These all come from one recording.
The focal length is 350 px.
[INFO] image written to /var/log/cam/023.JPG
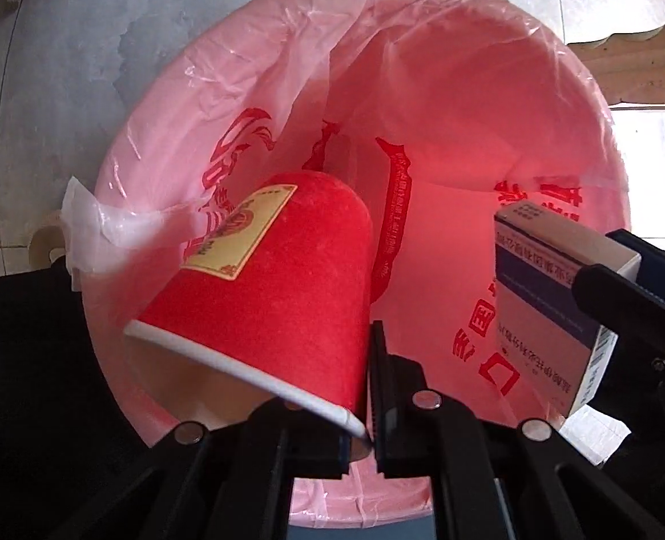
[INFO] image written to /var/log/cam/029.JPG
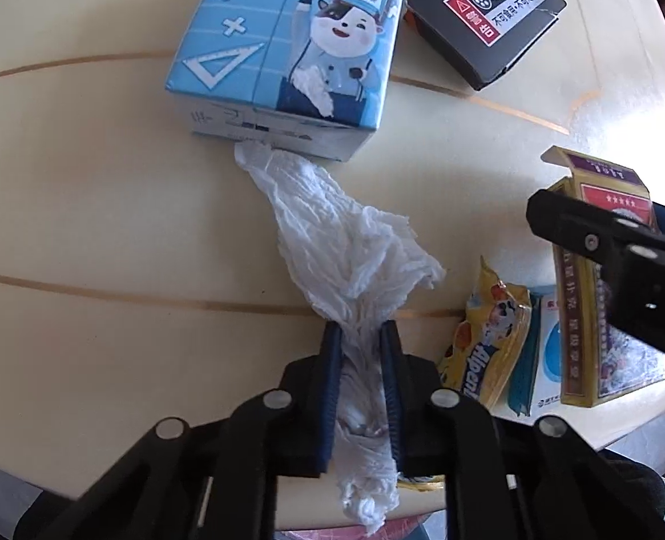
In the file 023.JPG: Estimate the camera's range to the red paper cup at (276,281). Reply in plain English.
The camera's distance to the red paper cup at (276,281) comes out to 0.081 metres.
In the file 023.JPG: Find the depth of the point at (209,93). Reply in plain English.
The range from the camera to the point at (209,93) is 0.095 metres.
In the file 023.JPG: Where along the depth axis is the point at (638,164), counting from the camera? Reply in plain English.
Measured from the camera, the point at (638,164) is 0.474 metres away.
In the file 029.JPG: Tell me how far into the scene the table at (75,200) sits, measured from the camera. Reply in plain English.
The z-distance from the camera to the table at (75,200) is 0.115 metres.
